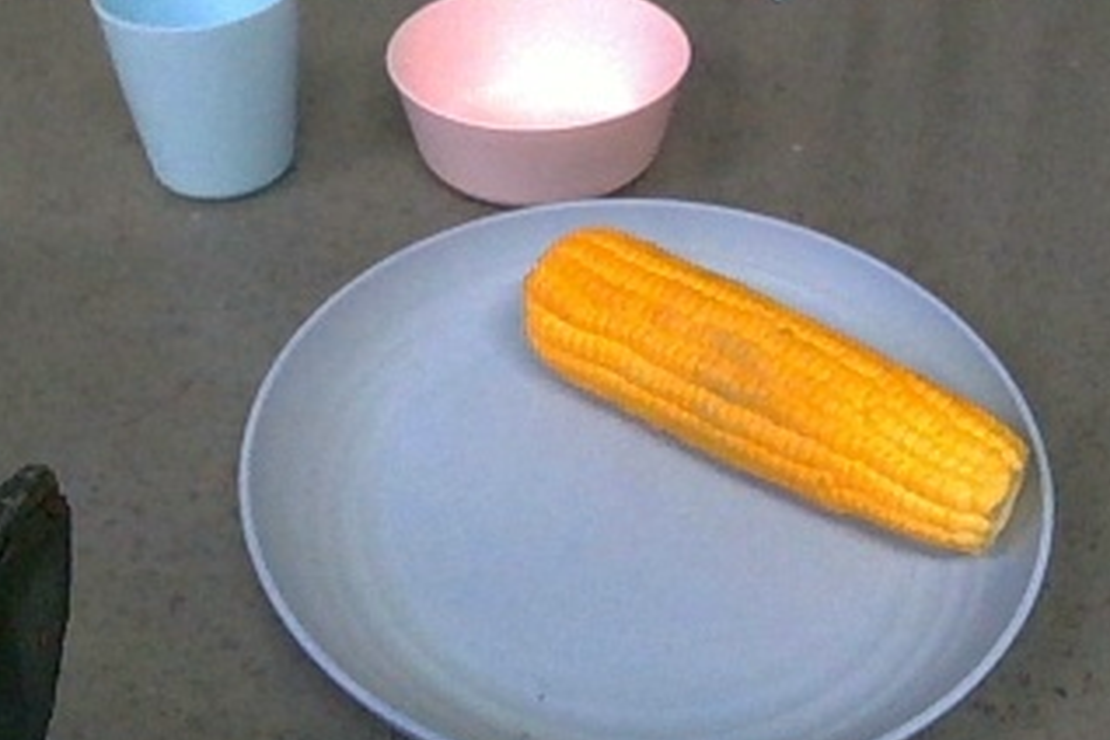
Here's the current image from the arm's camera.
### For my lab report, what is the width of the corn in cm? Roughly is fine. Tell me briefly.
5 cm or so.

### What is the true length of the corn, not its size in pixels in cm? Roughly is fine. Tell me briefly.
Looks like 15 cm.

